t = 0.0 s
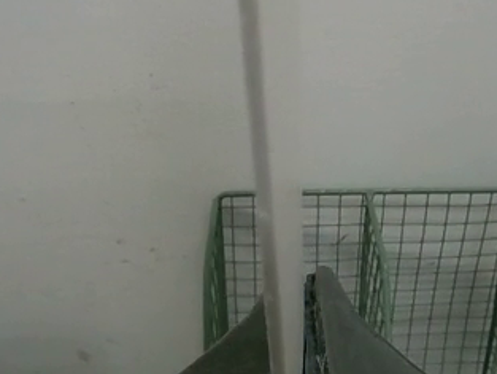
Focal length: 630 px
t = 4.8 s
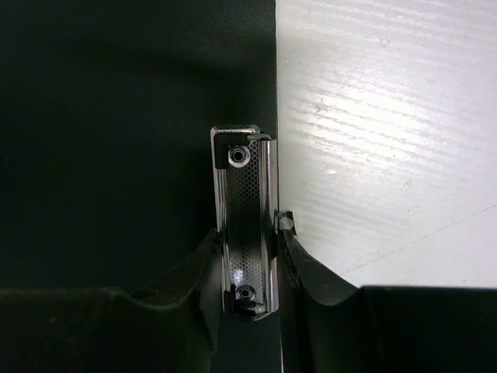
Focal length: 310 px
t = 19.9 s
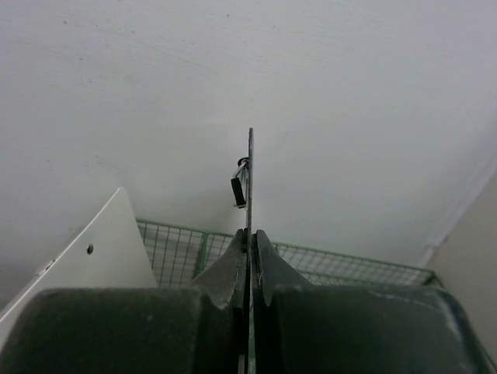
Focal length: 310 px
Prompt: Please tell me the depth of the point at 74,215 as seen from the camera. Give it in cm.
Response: 31.9

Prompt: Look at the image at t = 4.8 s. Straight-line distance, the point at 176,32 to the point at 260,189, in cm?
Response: 7.6

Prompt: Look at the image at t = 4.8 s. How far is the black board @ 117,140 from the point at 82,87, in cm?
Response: 2.7

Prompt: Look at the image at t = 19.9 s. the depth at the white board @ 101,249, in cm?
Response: 25.0

